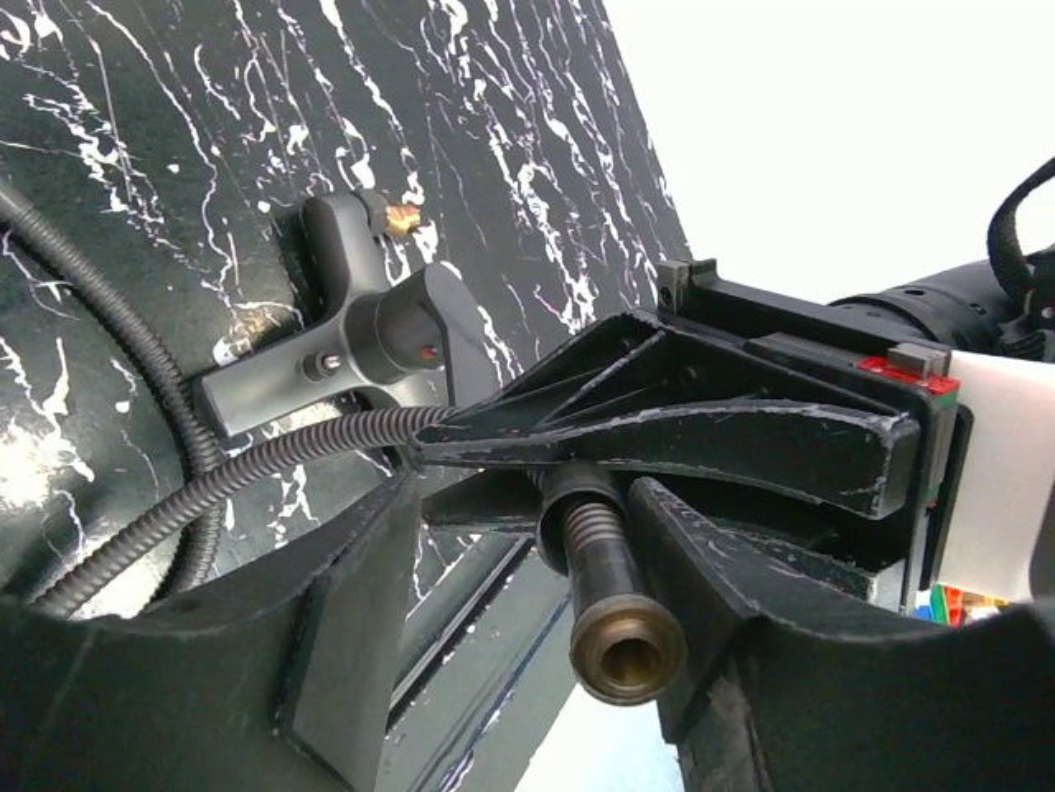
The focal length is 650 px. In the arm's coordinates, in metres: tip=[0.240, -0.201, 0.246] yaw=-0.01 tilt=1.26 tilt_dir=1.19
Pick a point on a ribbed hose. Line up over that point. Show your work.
Ribbed hose: pixel (379, 428)
Spot straight below the gripper: (206, 506)
Offset right in the picture ≈ 0.020 m
Offset up in the picture ≈ 0.026 m
Picture right, in the arm's axes = (cos(yaw), sin(yaw)) = (cos(-0.01), sin(-0.01)) = (1.000, -0.010)
Picture up, in the arm's axes = (-sin(yaw), cos(yaw)) = (0.010, 1.000)
Move = offset right × picture right + offset up × picture up = 0.020 × (1.000, -0.010) + 0.026 × (0.010, 1.000) = (0.020, 0.026) m
Goal = tip + move = (0.240, -0.201) + (0.020, 0.026) = (0.260, -0.175) m
Length of the move = √(0.020² + 0.026²) = 0.033 m
Lined up before the move (within 0.02 m)? 0.033 ≥ 0.02, so no
